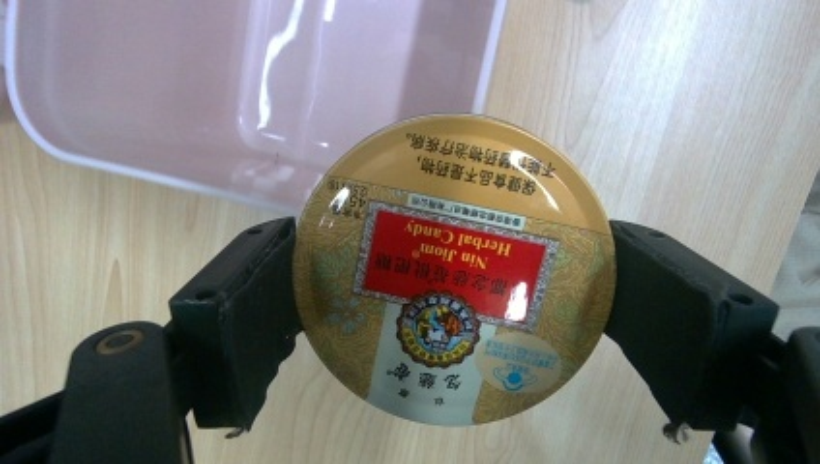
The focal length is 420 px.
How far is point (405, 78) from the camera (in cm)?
24.2
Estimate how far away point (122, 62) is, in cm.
17.6
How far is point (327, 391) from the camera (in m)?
0.28
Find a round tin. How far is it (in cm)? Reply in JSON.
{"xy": [453, 256], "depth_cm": 8.6}
